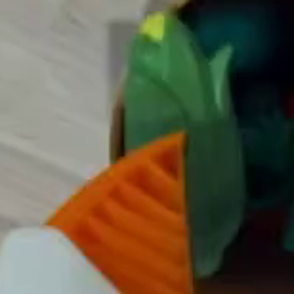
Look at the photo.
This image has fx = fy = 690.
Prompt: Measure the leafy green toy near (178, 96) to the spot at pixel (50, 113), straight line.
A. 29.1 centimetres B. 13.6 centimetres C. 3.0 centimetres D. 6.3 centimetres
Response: B

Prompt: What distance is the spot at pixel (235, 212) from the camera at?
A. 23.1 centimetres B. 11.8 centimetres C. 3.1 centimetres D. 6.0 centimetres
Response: A

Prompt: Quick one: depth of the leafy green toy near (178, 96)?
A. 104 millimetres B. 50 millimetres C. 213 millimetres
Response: C

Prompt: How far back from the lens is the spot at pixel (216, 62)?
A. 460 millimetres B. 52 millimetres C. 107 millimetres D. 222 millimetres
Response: D

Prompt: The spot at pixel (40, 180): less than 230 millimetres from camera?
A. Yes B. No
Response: B

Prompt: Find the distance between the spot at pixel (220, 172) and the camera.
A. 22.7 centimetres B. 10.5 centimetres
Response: A

